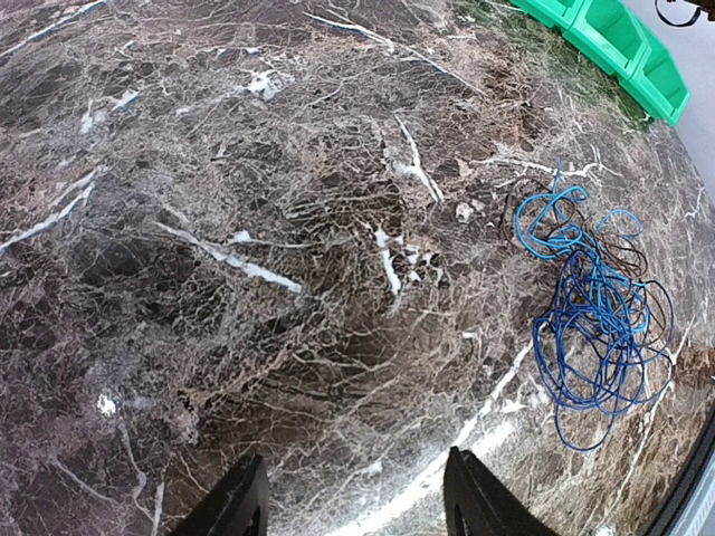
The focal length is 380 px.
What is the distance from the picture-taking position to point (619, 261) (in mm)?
285

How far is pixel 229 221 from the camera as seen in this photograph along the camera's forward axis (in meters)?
0.197

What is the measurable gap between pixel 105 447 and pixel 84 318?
64 millimetres

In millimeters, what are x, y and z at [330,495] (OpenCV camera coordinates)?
(-9, 113, 170)

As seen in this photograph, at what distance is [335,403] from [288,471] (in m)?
0.042

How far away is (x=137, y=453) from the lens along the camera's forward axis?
0.487 ft

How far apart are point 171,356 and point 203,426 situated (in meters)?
0.037

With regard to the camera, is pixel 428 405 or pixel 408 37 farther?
pixel 408 37

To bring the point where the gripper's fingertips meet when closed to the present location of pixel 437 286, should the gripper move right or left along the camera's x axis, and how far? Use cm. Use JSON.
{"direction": "right", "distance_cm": 5.0}

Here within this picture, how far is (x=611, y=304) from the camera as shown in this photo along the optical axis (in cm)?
25.9

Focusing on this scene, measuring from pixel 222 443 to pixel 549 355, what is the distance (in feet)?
0.695

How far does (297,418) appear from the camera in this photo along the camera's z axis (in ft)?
0.582

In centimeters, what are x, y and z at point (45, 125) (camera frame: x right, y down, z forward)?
(-18.9, -9.0, 17.6)

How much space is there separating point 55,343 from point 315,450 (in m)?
0.142

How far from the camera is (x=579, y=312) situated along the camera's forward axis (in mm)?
217

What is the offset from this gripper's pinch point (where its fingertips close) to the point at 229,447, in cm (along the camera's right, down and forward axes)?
(-5.9, 3.0, 7.1)

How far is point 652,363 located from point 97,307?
1.417 feet

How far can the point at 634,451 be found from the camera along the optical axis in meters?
0.238

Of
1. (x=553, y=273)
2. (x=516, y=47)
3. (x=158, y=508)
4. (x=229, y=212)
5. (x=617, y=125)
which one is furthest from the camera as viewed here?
(x=617, y=125)

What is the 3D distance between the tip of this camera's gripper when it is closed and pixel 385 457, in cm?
10.3

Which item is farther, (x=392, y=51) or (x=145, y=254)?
(x=392, y=51)

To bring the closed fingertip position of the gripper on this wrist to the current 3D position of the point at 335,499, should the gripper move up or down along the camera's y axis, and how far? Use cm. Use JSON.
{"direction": "down", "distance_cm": 6.2}

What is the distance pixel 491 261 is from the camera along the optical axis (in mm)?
241

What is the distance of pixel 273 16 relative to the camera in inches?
9.97

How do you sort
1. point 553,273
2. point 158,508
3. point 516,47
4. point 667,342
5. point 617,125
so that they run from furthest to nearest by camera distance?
1. point 617,125
2. point 516,47
3. point 667,342
4. point 553,273
5. point 158,508

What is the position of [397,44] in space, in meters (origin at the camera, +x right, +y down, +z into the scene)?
(0.041, -0.190, 0.284)
